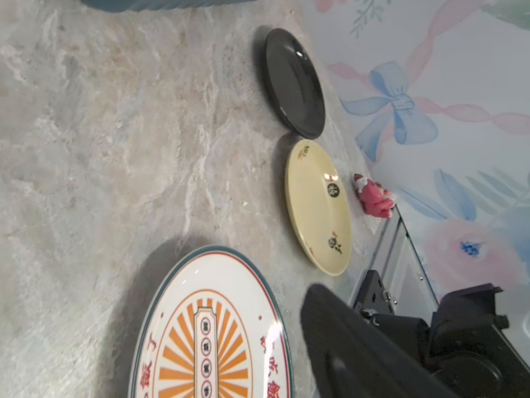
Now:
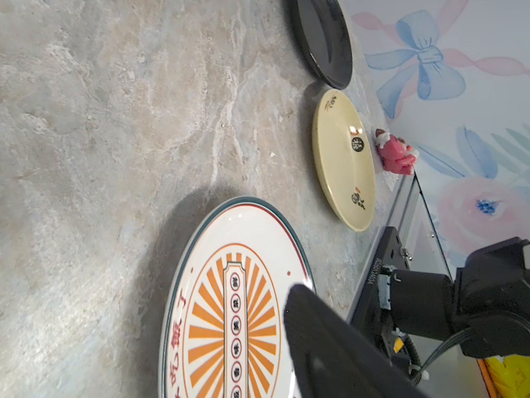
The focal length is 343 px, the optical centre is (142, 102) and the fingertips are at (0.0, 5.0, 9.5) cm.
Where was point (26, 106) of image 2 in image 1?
[16, 173]
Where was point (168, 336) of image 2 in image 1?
[137, 376]
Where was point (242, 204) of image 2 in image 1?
[211, 253]
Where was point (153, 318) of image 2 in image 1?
[126, 360]
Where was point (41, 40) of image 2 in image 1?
[31, 116]
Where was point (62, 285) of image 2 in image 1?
[43, 329]
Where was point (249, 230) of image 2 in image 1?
[219, 277]
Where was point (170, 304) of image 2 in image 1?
[139, 347]
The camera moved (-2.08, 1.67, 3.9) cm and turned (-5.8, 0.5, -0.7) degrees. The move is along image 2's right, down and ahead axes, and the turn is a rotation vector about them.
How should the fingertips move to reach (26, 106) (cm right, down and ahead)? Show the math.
Match in image 1: (16, 173)
Lens distortion: small, but non-square pixels can throw off triangulation
Estimated depth ≈ 17.6 cm
Right of the camera = (x - centre x) · depth / focal length = (26 - 142) · 17.6 / 343 = -6.0 cm
Down from the camera = (y - centre y) · depth / focal length = (106 - 102) · 17.6 / 343 = 0.2 cm
Offset = (right, down, depth) - fingertips = (-6.0, 0.2, 17.6) - (0.0, 5.0, 9.5) = (-6.0, -4.8, 8.1) cm
Would closing now pinch that exact spot? no
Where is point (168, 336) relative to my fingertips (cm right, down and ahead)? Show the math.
Match in image 1: (137, 376)
Lens distortion: small
With the camera's turn undone = (137, 376) rotated by (5.8, -0.5, 0.7) degrees = (132, 323)
Parallax in x = 132 - 168 = -36 px
Pixels from centre = 132 - 142 = -10 px
Depth = (focal length · move right - pixels from centre · move ahead) / parallax = (343 · (-2.08) - (-10) · 3.9) / (-36) = (-713.44 - (-39)) / (-36) = -674.44 / (-36) = 18.7 cm
Right of the camera ≈ 1.4 cm
Down from the camera ≈ 11.9 cm
Offset = (right, down, depth) - fingertips = (1.4, 11.9, 18.7) - (0.0, 5.0, 9.5) = (1.4, 6.9, 9.2) cm
Would closing now pinch that exact spot? no
